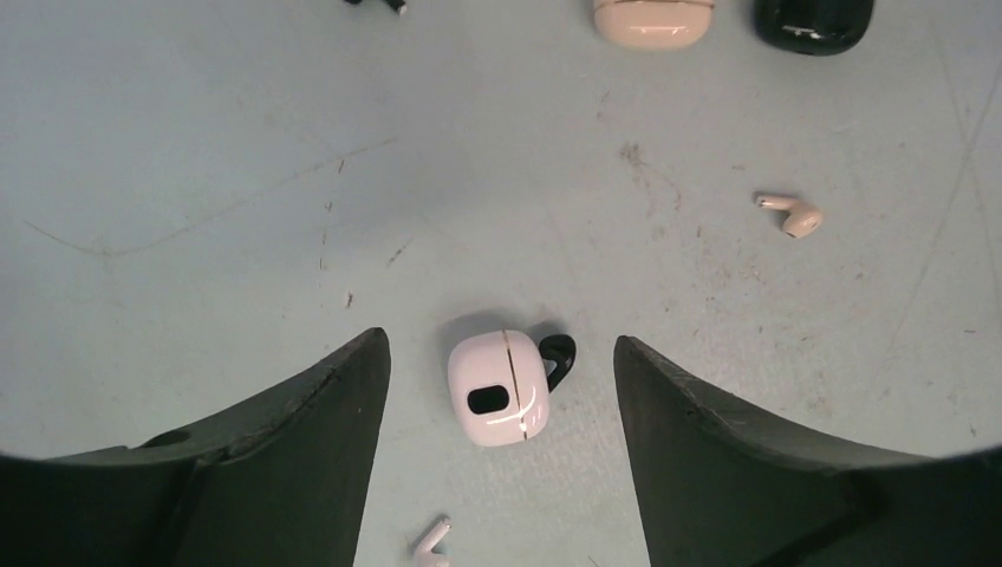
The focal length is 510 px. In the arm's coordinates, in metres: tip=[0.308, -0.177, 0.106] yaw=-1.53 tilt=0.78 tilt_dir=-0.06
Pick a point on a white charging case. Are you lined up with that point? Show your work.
White charging case: at (499, 389)
Where the gripper would land if lowered straight down: (479, 300)
Gap right in the picture: about 0.007 m
Gap up in the picture: about -0.037 m
Picture right, in the arm's axes = (cos(yaw), sin(yaw)) = (cos(-1.53), sin(-1.53)) = (0.041, -0.999)
Picture up, in the arm's axes = (-sin(yaw), cos(yaw)) = (0.999, 0.041)
Move = gap right * picture right + gap up * picture up = 0.007 * (0.041, -0.999) + (-0.037) * (0.999, 0.041) = (-0.037, -0.009) m
Target = tip + move = (0.308, -0.177) + (-0.037, -0.009) = (0.271, -0.186) m
Length of the move = sqrt((-0.037)^2 + (-0.009)^2) = 0.038 m
Lined up (within 0.02 m)? 0.038 >= 0.02, so no
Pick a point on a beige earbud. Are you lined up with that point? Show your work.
Beige earbud: at (801, 223)
Where the gripper would land if lowered straight down: (479, 300)
Gap right in the picture: about 0.159 m
Gap up in the picture: about 0.037 m
Picture right, in the arm's axes = (cos(yaw), sin(yaw)) = (cos(-1.53), sin(-1.53)) = (0.041, -0.999)
Picture up, in the arm's axes = (-sin(yaw), cos(yaw)) = (0.999, 0.041)
Move = gap right * picture right + gap up * picture up = 0.159 * (0.041, -0.999) + 0.037 * (0.999, 0.041) = (0.043, -0.157) m
Target = tip + move = (0.308, -0.177) + (0.043, -0.157) = (0.351, -0.334) m
Length of the move = sqrt(0.043^2 + (-0.157)^2) = 0.163 m
Lined up (within 0.02 m)? 0.163 >= 0.02, so no
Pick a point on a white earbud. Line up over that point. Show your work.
White earbud: at (443, 526)
Where the gripper would land if lowered straight down: (479, 300)
Gap right in the picture: about -0.020 m
Gap up in the picture: about -0.115 m
Picture right, in the arm's axes = (cos(yaw), sin(yaw)) = (cos(-1.53), sin(-1.53)) = (0.041, -0.999)
Picture up, in the arm's axes = (-sin(yaw), cos(yaw)) = (0.999, 0.041)
Move = gap right * picture right + gap up * picture up = -0.020 * (0.041, -0.999) + (-0.115) * (0.999, 0.041) = (-0.116, 0.015) m
Target = tip + move = (0.308, -0.177) + (-0.116, 0.015) = (0.192, -0.162) m
Length of the move = sqrt((-0.116)^2 + 0.015^2) = 0.117 m
Already lined up (within 0.02 m)? 0.117 >= 0.02, so no
